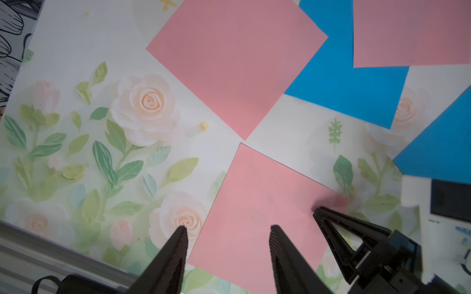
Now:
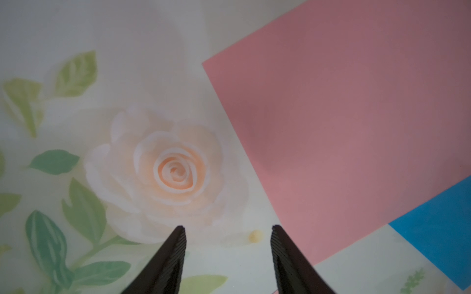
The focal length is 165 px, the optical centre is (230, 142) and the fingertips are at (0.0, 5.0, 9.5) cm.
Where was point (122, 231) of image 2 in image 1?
[134, 141]
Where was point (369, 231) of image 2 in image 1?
[273, 102]
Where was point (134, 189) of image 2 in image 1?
[134, 116]
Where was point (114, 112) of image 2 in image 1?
[117, 82]
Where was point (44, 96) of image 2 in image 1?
[91, 86]
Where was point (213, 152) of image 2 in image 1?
[164, 86]
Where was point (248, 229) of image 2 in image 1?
[198, 122]
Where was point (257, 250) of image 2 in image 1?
[208, 134]
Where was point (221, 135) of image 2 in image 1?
[165, 76]
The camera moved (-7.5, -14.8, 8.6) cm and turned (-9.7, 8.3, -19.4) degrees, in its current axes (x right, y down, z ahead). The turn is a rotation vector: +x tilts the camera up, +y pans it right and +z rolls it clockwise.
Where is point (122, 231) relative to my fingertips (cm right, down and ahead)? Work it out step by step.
In image 1: (134, 141)
Lens distortion: small
With the camera's turn undone = (134, 141) rotated by (9.7, -8.3, 19.4) degrees = (107, 71)
Shift in y = 71 - 231 = -160 px
Pixels from centre = 71 - 142 = -71 px
Depth = (focal length × move down - pixels from centre × move ahead) / shift = (165 × (-14.8) - (-71) × 8.6) / (-160) = (-2442 - (-610.6)) / (-160) = -1831.4 / (-160) = 11.4 cm
Right of the camera ≈ -7.5 cm
Down from the camera ≈ 5.8 cm
From the fingertips = (right, down, depth) - fingertips = (-7.5, 5.8, 11.4) - (0.0, 5.0, 9.5) = (-7.5, 0.8, 1.9) cm
Between the fingers? no
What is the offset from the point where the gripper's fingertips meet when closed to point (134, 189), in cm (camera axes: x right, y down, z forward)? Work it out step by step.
In image 1: (134, 116)
Lens distortion: small
With the camera's turn undone = (134, 116) rotated by (9.7, -8.3, 19.4) degrees = (114, 42)
Shift in y = 42 - 189 = -147 px
Pixels from centre = 42 - 142 = -100 px
Depth = (focal length × move down - pixels from centre × move ahead) / shift = (165 × (-14.8) - (-100) × 8.6) / (-147) = (-2442 - (-860)) / (-147) = -1582 / (-147) = 10.8 cm
Right of the camera ≈ -6.3 cm
Down from the camera ≈ 2.9 cm
From the fingertips = (right, down, depth) - fingertips = (-6.3, 2.9, 10.8) - (0.0, 5.0, 9.5) = (-6.3, -2.1, 1.3) cm
Between the fingers? no
